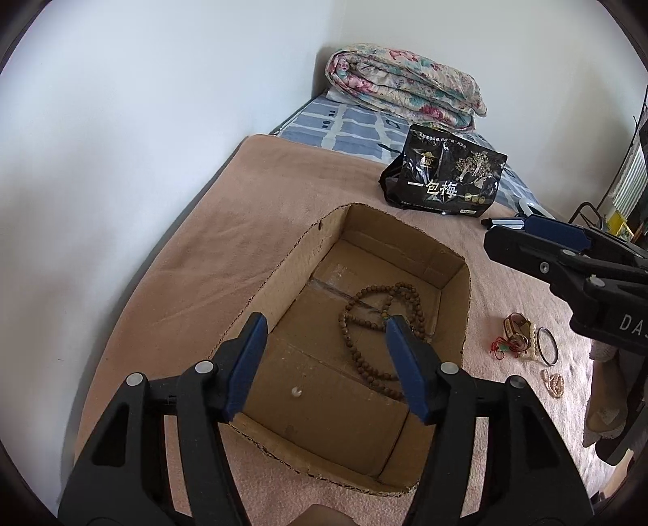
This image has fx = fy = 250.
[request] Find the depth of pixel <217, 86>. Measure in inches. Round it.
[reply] 12 inches
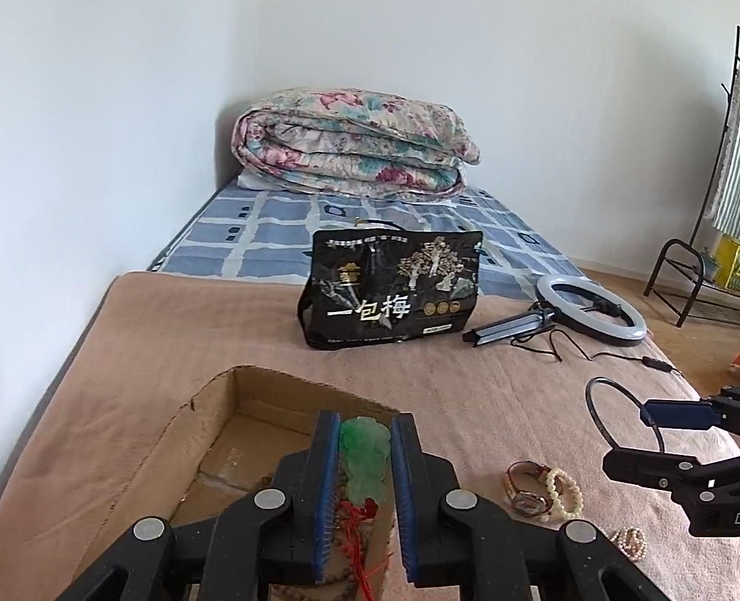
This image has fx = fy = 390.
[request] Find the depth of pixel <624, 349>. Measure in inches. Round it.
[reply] 24 inches
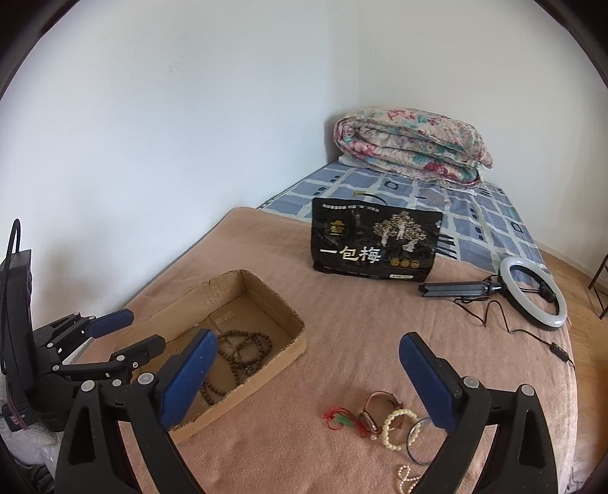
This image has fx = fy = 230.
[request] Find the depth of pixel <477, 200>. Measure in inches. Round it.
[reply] 32 inches
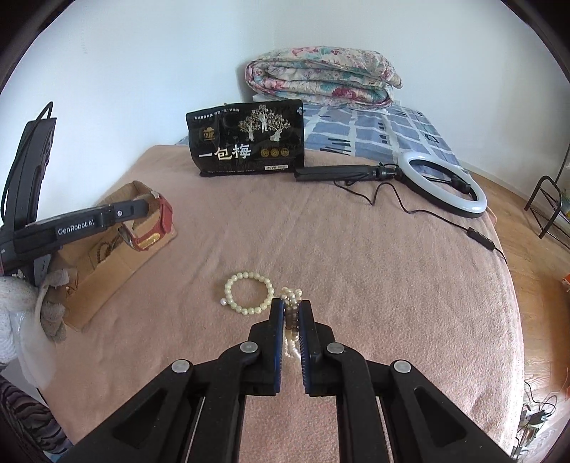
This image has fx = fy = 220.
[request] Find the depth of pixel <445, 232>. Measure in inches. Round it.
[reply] 12 inches
